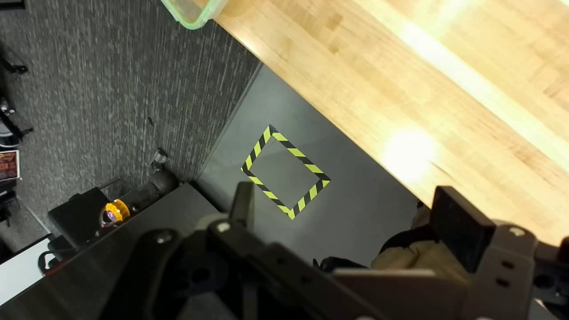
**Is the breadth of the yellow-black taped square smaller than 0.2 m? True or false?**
false

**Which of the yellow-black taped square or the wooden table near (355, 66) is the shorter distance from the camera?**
wooden table

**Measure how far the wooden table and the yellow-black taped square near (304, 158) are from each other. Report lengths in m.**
1.41

